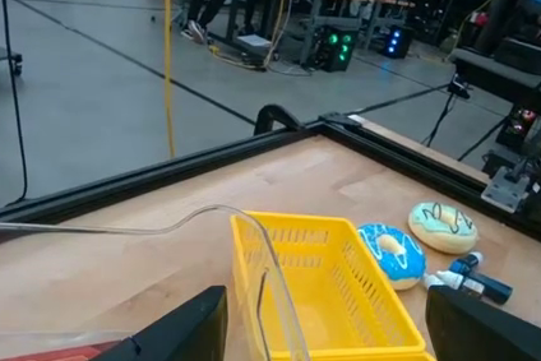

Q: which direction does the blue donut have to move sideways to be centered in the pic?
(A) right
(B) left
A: (B)
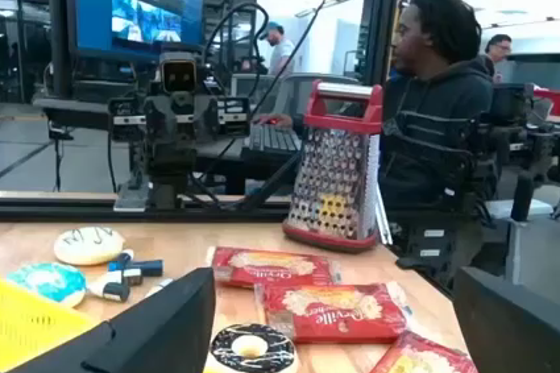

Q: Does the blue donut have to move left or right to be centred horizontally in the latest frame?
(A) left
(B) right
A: (B)
